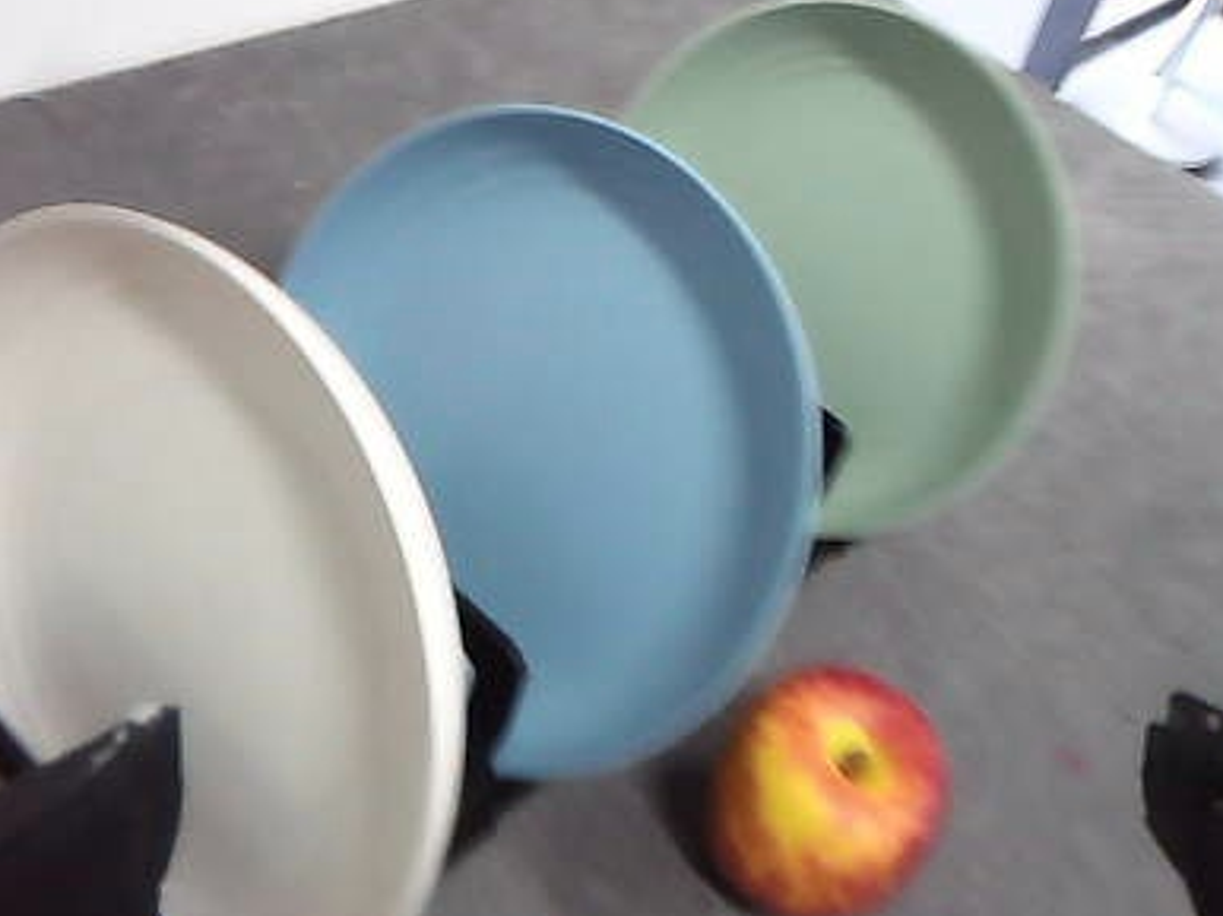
Q1. Determine the physical width of the apple. Tell me briefly.
A1. roughly 2.7 inches

Q2. What's the camera's distance to the yellow plate? Tell me briefly.
A2. Somewhere near 15.1 inches.

Q3. Give the depth of the apple relative to the camera. Answer in a sentence.
A3. Its depth is about 16.9 inches.

